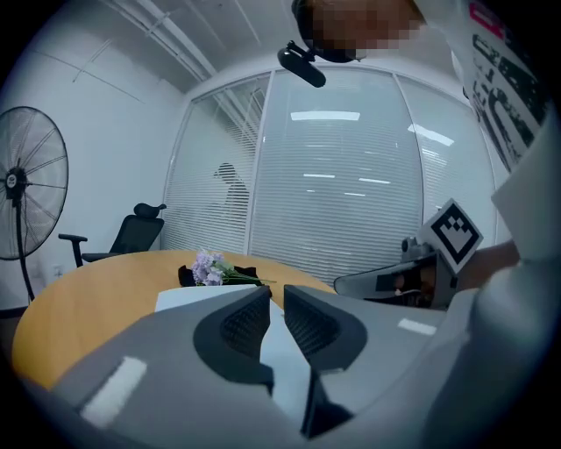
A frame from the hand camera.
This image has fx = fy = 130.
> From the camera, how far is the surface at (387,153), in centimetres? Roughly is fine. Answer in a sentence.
Looking through the camera, the surface at (387,153) is about 62 centimetres away.
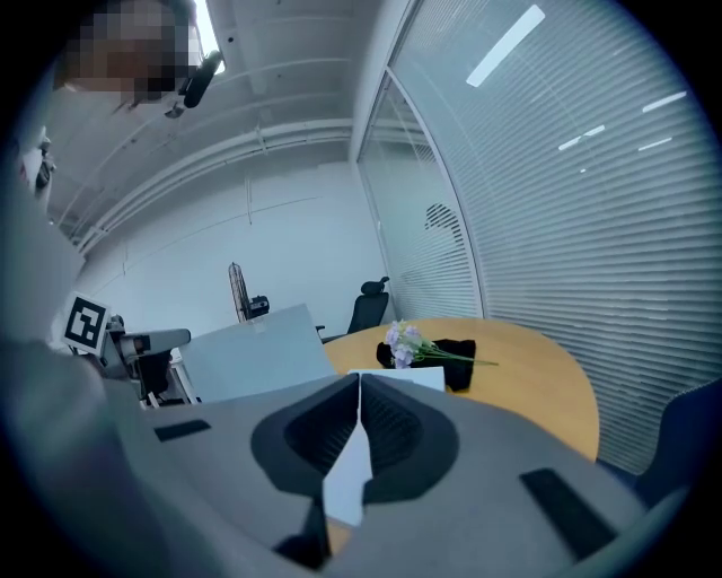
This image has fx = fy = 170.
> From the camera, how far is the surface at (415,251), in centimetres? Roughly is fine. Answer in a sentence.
Looking through the camera, the surface at (415,251) is about 115 centimetres away.
